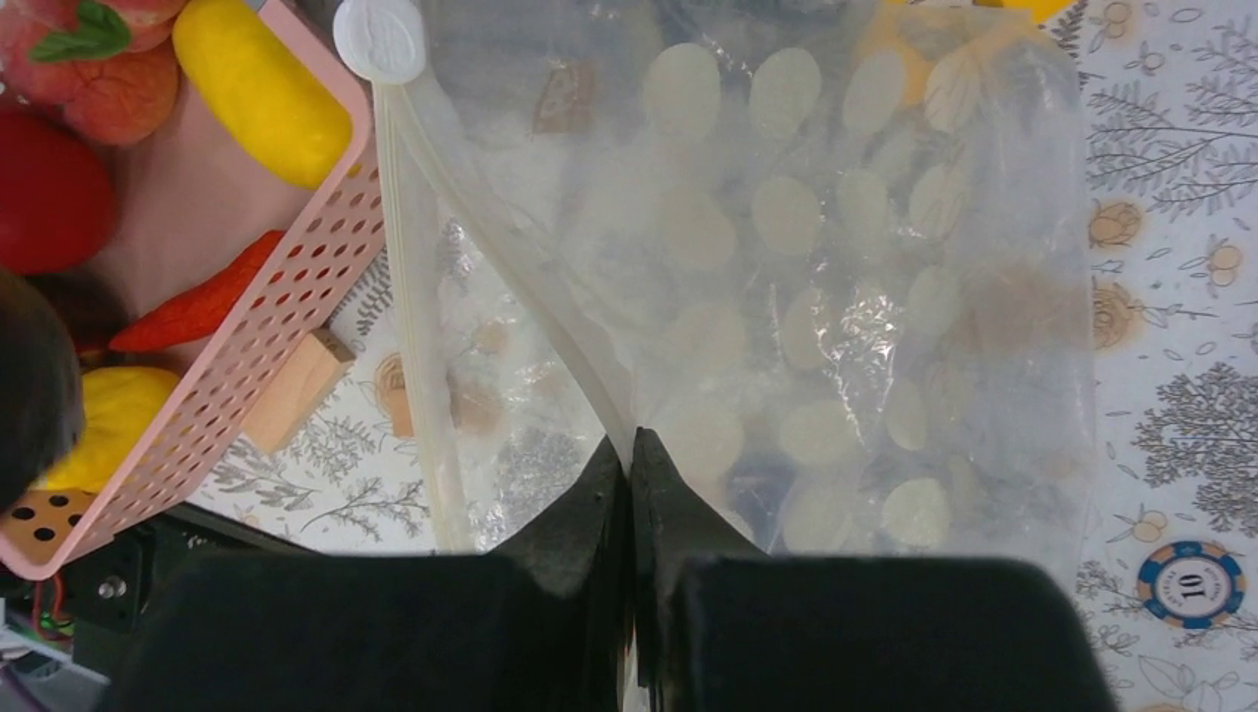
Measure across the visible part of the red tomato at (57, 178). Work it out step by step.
Actual span ≈ 7.1 cm
Edges: (57, 126), (57, 270)
Apparent span = 270 − 126 = 144 px
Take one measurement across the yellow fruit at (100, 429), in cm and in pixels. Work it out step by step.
Actual span ≈ 6.9 cm
Edges: (65, 488), (139, 366)
Apparent span = √((139 − 65)² + (488 − 366)²) = 143 px
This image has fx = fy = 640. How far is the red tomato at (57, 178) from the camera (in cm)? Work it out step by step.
Distance from the camera = focal length × actual span / apparent span = 640 × 7.1 / 144 = 31.6 cm
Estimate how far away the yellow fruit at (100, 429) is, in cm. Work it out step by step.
Distance from the camera = focal length × actual span / apparent span = 640 × 6.9 / 143 = 30.9 cm
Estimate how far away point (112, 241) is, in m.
0.37
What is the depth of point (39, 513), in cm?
32.4
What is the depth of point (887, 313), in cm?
28.7
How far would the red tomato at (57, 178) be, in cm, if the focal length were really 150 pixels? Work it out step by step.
Distance from the camera = focal length × actual span / apparent span = 150 × 7.1 / 144 = 7.4 cm
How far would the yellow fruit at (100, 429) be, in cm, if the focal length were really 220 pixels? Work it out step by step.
Distance from the camera = focal length × actual span / apparent span = 220 × 6.9 / 143 = 10.6 cm
